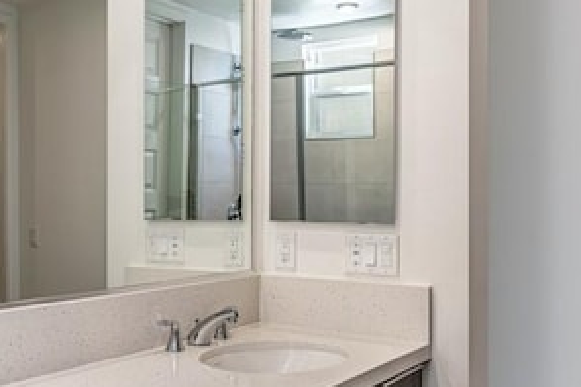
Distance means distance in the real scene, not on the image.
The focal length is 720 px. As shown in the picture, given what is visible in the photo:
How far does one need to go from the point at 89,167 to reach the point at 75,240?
195mm

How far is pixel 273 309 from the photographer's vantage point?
7.21 ft

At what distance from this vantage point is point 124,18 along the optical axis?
1.88 metres

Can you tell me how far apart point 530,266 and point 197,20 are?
1687mm

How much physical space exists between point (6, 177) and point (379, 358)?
3.17ft

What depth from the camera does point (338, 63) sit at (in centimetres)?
213

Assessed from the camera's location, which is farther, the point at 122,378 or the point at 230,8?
the point at 230,8

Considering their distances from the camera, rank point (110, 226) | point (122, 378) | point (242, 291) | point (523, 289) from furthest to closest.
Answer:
point (523, 289)
point (242, 291)
point (110, 226)
point (122, 378)

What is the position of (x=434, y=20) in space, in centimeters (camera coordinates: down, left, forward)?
(-46, -38, 199)

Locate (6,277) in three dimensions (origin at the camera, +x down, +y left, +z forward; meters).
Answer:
(0.18, 0.61, 1.47)

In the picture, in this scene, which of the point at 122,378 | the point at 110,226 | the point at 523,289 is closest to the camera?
the point at 122,378

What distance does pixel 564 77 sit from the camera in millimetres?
2917

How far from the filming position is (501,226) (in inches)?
119

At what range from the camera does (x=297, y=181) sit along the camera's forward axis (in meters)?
2.19

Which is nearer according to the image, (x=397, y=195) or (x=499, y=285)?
(x=397, y=195)

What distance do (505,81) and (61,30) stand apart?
196 centimetres

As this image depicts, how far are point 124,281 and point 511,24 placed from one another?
2.00 m

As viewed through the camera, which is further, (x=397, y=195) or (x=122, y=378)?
(x=397, y=195)

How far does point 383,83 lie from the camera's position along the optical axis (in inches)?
80.9

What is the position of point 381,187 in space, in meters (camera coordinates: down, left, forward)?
(-0.02, -0.25, 2.04)

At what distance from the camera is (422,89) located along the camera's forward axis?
6.54ft

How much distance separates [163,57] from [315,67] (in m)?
0.46

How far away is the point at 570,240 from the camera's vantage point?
9.50 ft
